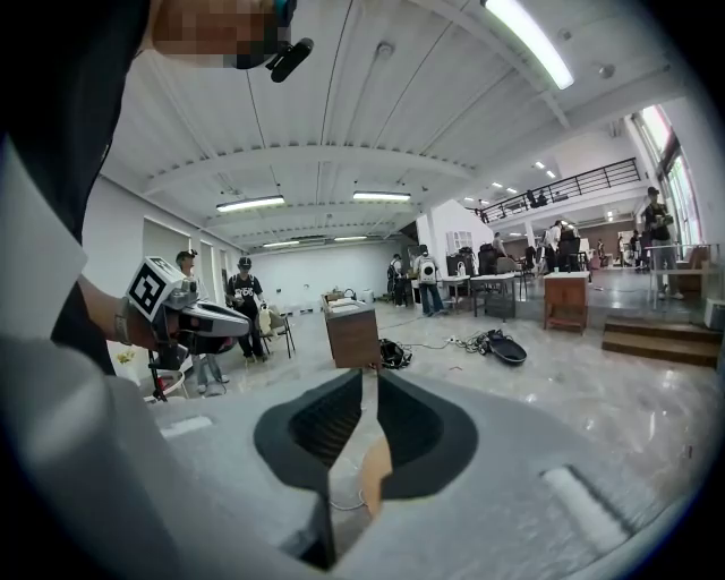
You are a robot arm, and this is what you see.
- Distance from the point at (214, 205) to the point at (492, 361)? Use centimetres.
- It's about 504.3 cm.
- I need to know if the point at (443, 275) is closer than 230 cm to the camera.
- nope
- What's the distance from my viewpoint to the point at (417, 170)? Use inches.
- Looks like 107.7 in.
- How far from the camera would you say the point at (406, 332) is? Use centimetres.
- About 300.4 cm from the camera.
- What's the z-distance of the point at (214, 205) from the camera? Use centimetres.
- It's about 252.8 cm away.
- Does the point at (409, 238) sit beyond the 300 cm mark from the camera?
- yep
